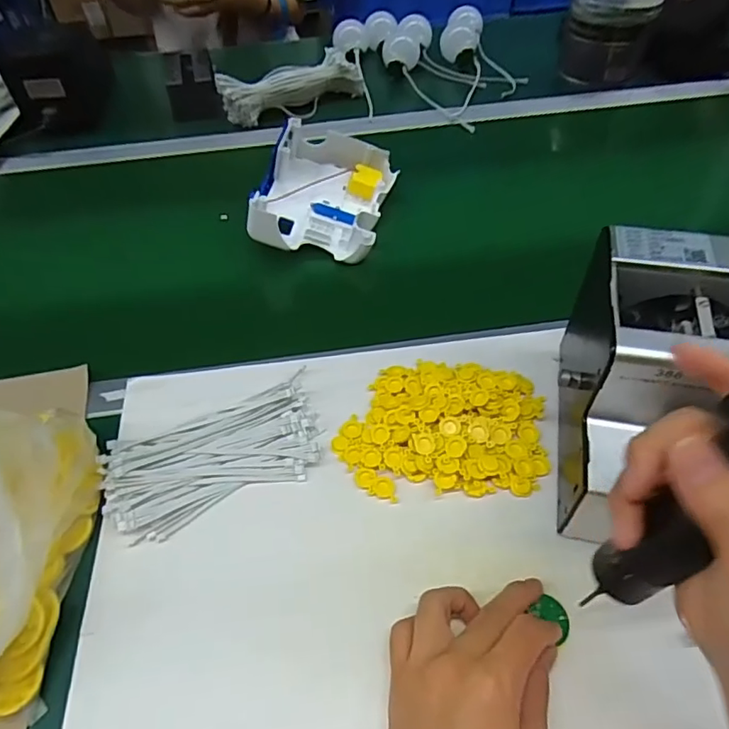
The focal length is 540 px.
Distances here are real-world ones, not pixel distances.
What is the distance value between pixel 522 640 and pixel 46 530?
30.6 cm

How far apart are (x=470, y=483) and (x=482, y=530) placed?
0.113 feet

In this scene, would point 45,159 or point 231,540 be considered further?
point 45,159

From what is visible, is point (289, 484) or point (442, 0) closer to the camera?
point (289, 484)

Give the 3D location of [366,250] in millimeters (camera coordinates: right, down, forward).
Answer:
(2, -121, 575)

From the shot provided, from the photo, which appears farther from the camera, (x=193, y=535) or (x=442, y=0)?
(x=442, y=0)

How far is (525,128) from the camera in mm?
913

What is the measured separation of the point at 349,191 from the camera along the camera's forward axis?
65.9cm

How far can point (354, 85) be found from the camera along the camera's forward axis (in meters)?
0.821

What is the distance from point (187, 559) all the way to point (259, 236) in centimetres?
33.3

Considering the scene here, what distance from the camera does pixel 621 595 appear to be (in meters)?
0.288

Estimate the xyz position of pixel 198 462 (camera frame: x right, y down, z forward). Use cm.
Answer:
(-13.3, 7.8, 43.5)

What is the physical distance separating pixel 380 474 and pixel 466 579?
0.098m

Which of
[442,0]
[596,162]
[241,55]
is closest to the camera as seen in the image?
[596,162]

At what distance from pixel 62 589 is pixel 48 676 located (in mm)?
53

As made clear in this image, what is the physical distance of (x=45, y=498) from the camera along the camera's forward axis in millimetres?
359

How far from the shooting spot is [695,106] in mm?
920

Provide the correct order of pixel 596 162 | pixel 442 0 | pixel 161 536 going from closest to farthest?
pixel 161 536, pixel 596 162, pixel 442 0

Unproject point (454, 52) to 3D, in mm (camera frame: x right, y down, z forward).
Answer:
(147, -507, 877)

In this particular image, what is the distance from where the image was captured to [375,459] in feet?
1.418

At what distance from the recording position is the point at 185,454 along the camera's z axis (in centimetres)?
43.7

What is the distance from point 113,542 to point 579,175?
918 millimetres

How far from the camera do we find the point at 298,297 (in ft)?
2.125
